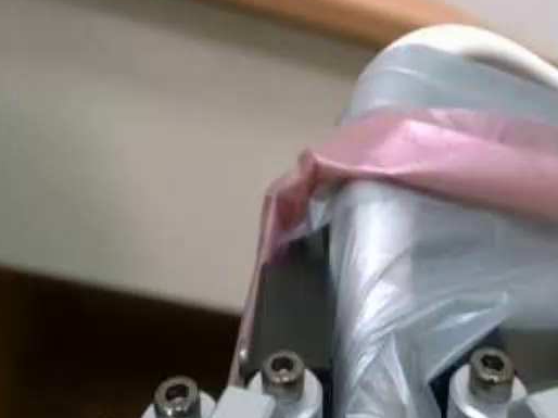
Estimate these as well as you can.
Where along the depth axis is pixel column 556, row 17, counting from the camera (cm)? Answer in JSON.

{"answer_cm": 61.6}

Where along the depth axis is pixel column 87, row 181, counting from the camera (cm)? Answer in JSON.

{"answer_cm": 32.4}

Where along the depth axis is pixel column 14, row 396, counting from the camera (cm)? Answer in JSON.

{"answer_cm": 52.7}

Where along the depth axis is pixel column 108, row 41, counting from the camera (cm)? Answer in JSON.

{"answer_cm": 30.0}

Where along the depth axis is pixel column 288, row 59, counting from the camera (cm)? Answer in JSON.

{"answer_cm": 30.1}

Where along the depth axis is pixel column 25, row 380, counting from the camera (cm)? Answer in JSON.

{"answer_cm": 55.1}

